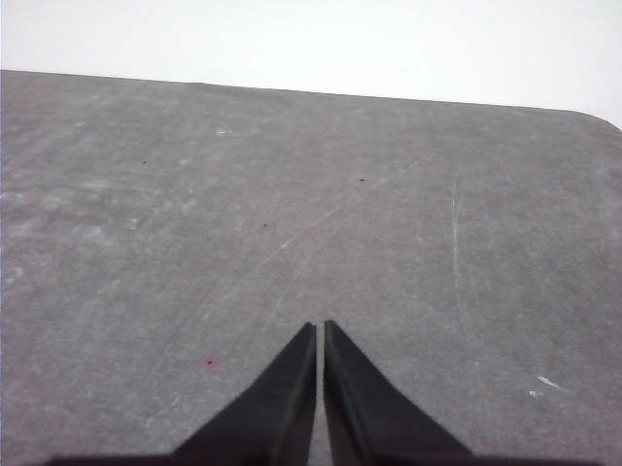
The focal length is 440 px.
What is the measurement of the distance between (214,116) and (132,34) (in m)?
0.20

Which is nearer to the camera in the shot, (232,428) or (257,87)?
(232,428)

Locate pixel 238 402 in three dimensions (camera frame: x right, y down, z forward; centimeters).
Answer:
(-1.5, 3.2, 8.1)

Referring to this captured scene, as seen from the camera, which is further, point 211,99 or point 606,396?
point 211,99

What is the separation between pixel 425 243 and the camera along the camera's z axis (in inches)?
14.37

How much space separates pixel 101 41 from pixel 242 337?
0.58 meters

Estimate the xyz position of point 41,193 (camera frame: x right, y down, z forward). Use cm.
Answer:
(-24.6, -3.4, 39.1)

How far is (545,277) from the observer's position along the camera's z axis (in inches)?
13.28

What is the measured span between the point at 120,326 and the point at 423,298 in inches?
7.79

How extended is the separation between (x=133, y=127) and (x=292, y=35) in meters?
0.26

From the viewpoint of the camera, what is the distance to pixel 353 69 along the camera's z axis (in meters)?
0.65

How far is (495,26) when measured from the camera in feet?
2.00

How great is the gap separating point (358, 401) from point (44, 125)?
1.853 feet

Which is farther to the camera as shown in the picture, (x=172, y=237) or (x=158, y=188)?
(x=158, y=188)

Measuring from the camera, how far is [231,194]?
41.1 cm

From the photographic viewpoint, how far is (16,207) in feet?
1.22

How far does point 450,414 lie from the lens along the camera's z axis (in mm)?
233

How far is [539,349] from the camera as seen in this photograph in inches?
10.86

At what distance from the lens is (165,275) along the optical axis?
311 mm

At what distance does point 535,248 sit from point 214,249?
0.26 m

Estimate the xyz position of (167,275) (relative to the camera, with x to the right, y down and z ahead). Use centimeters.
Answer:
(-10.7, 3.1, 31.1)

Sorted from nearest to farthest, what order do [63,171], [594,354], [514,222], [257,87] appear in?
[594,354] < [514,222] < [63,171] < [257,87]

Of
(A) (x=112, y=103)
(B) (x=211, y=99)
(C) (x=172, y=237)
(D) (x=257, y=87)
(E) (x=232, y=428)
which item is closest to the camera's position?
(E) (x=232, y=428)
